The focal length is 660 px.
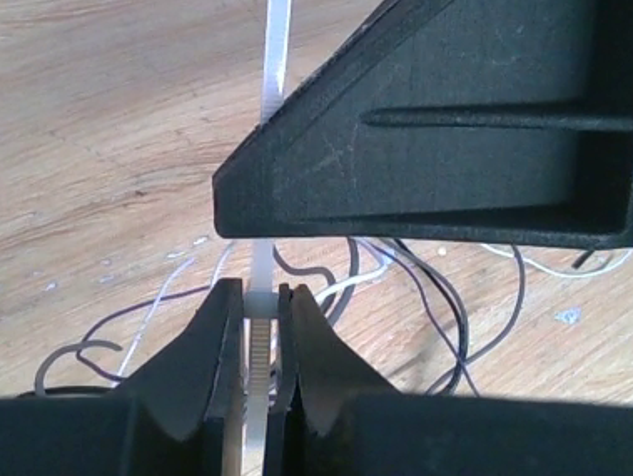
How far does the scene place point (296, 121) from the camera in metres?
0.124

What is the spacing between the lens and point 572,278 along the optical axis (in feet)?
1.338

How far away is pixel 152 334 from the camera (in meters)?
0.323

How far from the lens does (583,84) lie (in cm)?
13.0

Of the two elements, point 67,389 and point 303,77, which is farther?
point 303,77

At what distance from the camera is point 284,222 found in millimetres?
130

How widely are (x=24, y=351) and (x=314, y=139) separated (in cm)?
23.6

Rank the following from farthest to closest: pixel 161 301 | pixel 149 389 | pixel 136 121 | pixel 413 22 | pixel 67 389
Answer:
pixel 136 121
pixel 161 301
pixel 67 389
pixel 413 22
pixel 149 389

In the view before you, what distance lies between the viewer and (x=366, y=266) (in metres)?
0.371

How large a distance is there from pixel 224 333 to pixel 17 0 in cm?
33.3

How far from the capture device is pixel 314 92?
0.407 feet

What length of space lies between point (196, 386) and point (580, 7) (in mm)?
98

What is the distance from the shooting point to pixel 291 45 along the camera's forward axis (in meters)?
0.403

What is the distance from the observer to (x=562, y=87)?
0.129 meters

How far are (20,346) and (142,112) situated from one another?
5.61 inches

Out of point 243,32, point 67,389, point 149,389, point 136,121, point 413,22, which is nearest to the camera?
point 149,389

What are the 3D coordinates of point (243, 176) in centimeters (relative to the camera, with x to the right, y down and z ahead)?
(-1.4, -1.2, 12.7)

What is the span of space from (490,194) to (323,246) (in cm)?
23.5

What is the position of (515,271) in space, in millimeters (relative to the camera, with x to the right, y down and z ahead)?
(117, 20, 398)

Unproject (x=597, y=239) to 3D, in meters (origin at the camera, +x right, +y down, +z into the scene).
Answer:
(0.052, 0.000, 0.126)

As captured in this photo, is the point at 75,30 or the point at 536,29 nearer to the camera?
the point at 536,29

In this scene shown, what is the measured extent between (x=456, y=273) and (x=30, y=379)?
9.32 inches

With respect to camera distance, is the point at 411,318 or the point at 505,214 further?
the point at 411,318
